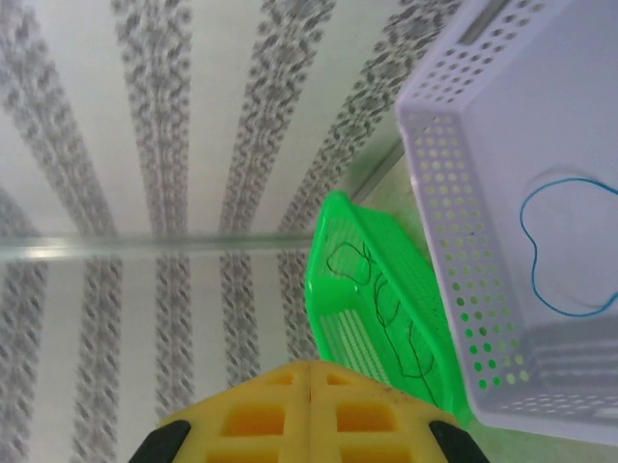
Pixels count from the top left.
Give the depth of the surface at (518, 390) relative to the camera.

about 33.5 centimeters

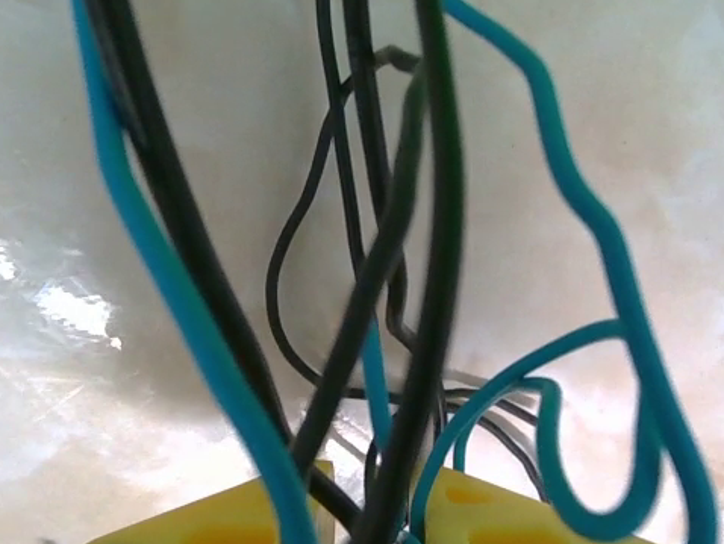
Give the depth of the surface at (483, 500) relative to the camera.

about 7.7 centimeters

